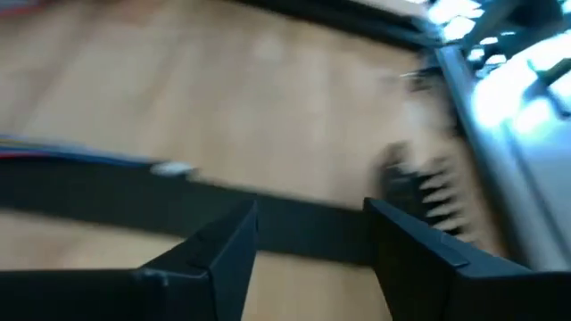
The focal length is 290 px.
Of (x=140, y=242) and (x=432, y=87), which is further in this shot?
(x=432, y=87)

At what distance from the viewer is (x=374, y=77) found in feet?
1.29

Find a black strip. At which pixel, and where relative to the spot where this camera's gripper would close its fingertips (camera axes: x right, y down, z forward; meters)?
(134,201), offset (-0.130, 0.014, 0.117)

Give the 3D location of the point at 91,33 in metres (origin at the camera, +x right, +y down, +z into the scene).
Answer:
(-0.212, -0.139, 0.312)

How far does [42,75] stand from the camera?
0.27 meters

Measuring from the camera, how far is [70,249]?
0.20m

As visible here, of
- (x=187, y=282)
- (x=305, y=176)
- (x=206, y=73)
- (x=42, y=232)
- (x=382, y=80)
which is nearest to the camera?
(x=187, y=282)

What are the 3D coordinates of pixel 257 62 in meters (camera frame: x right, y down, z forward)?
(-0.034, -0.118, 0.351)

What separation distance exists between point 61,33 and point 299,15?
0.964 ft

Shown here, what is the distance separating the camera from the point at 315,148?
0.30m

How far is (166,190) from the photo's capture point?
0.24 m

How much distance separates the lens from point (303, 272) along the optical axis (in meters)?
0.23

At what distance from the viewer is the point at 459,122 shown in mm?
370

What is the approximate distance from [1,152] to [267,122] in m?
0.22

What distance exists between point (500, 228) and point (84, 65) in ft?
1.49

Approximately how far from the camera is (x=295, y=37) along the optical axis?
1.306 feet

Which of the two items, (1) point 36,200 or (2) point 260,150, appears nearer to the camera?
(1) point 36,200

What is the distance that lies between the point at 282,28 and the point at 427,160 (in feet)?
0.85
